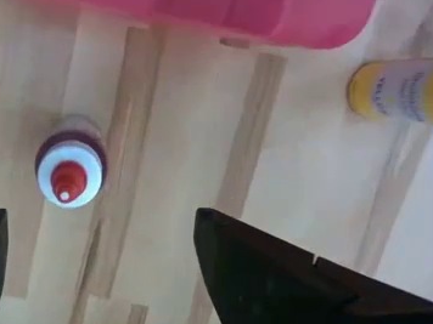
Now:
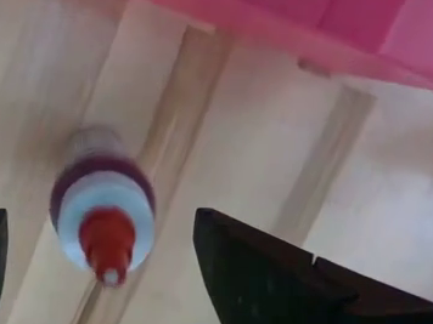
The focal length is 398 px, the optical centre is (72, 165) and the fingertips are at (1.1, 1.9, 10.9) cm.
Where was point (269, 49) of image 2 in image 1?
[195, 33]
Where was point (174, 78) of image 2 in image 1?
[125, 67]
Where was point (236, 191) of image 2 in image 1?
[190, 146]
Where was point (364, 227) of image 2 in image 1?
[297, 163]
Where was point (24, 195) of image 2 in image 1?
[27, 176]
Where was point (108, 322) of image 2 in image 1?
[109, 268]
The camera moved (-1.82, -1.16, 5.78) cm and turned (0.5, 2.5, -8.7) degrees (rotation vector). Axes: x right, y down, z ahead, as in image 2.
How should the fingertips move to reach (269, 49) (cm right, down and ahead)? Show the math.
In image 1: (195, 33)
Lens distortion: small
Without the rotation = (195, 33) rotated by (-0.5, -2.5, 8.7) degrees = (194, 57)
Shift in x = 194 - 269 = -75 px
Pixels from centre = 194 - 72 = 122 px
Depth = (focal length × move right - pixels from centre × move ahead) / shift = (398 × (-1.82) - 122 × 5.78) / (-75) = (-724.36 - 705.16) / (-75) = -1429.52 / (-75) = 19.1 cm
Right of the camera = (x - centre x) × depth / focal length = (269 - 72) × 19.1 / 398 = 9.5 cm
Down from the camera = (y - centre y) × depth / focal length = (49 - 165) × 19.1 / 398 = -5.6 cm
From the fingertips = (right, down, depth) - fingertips = (9.5, -5.6, 19.1) - (1.1, 1.9, 10.9) = (8.4, -7.5, 8.2) cm
Between the fingers? no
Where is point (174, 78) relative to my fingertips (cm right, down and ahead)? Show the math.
In image 1: (125, 67)
Lens distortion: small
Without the rotation = (125, 67) rotated by (-0.5, -2.5, 8.7) degrees = (121, 79)
Shift in x = 121 - 174 = -53 px
Pixels from centre = 121 - 72 = 49 px
Depth = (focal length × move right - pixels from centre × move ahead) / shift = (398 × (-1.82) - 49 × 5.78) / (-53) = (-724.36 - 283.22) / (-53) = -1007.58 / (-53) = 19.0 cm
Right of the camera = (x - centre x) × depth / focal length = (174 - 72) × 19.0 / 398 = 4.9 cm
Down from the camera = (y - centre y) × depth / focal length = (78 - 165) × 19.0 / 398 = -4.2 cm
From the fingertips = (right, down, depth) - fingertips = (4.9, -4.2, 19.0) - (1.1, 1.9, 10.9) = (3.8, -6.1, 8.1) cm
Between the fingers? no
